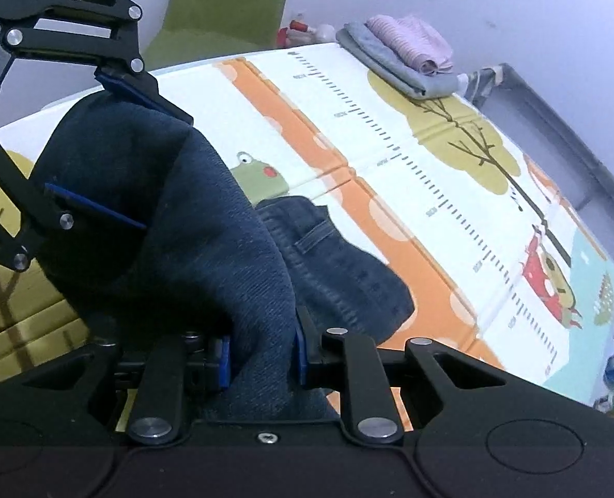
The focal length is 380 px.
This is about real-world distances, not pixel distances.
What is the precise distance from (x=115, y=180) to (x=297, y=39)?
65.71 inches

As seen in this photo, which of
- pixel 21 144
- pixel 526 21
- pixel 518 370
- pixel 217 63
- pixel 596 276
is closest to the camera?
pixel 21 144

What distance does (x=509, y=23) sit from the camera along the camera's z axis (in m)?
1.487

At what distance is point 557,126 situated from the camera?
154.4 centimetres

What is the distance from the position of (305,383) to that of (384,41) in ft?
2.814

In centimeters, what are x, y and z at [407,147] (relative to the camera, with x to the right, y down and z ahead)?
(19.0, -18.5, 69.7)

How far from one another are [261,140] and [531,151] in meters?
1.660

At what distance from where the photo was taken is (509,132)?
171.2 centimetres

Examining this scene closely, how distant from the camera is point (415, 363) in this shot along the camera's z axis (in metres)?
0.086

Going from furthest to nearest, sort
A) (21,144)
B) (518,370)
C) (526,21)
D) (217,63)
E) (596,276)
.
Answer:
(526,21) → (596,276) → (217,63) → (518,370) → (21,144)

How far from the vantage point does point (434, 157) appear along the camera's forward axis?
2.337 feet

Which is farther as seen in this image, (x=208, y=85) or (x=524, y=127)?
(x=524, y=127)

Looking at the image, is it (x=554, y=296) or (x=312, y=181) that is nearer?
(x=312, y=181)

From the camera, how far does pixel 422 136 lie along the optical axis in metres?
0.738

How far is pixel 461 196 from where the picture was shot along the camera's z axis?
683mm

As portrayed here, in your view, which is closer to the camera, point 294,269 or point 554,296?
point 294,269

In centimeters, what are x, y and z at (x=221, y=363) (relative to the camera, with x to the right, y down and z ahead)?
(-2.1, 2.9, 9.3)

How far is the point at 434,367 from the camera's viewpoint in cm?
8.1

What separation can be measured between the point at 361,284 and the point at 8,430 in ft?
1.361

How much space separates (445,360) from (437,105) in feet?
2.904

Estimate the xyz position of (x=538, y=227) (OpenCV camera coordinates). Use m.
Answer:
(0.512, -0.039, 0.751)

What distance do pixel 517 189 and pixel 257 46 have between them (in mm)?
1008

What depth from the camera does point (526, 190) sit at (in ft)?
2.671
